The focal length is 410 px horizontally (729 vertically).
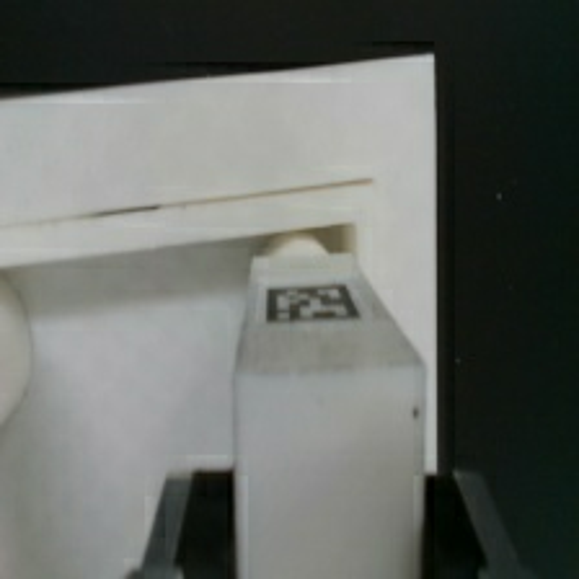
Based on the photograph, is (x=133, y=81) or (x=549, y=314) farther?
(x=549, y=314)

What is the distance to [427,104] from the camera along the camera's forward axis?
130 mm

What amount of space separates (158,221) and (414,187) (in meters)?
0.081

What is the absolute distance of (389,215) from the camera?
13.2cm

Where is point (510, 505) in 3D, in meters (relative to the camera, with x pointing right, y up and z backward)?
(0.095, -0.054, -0.180)

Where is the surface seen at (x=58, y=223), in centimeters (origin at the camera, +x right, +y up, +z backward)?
(-7.1, 1.0, -12.3)

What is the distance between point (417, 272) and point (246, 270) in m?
0.063

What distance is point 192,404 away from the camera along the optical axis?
0.160 metres

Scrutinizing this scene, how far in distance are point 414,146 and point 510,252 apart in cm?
6.5

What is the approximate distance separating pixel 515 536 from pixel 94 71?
203mm

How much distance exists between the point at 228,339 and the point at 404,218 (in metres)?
0.071

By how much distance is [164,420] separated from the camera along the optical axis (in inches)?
6.31

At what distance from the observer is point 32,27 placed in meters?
0.143

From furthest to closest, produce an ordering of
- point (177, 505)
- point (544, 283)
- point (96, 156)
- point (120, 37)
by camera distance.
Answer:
point (544, 283) → point (120, 37) → point (96, 156) → point (177, 505)

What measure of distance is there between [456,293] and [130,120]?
0.417ft

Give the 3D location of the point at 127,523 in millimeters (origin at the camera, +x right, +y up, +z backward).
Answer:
(-66, -54, -164)

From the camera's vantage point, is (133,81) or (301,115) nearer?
(301,115)

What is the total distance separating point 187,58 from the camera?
5.83 inches

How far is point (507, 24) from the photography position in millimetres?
157

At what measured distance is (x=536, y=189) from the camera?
6.53 inches

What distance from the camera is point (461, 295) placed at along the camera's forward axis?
168 mm

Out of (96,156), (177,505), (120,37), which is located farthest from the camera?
(120,37)

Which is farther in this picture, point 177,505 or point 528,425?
point 528,425
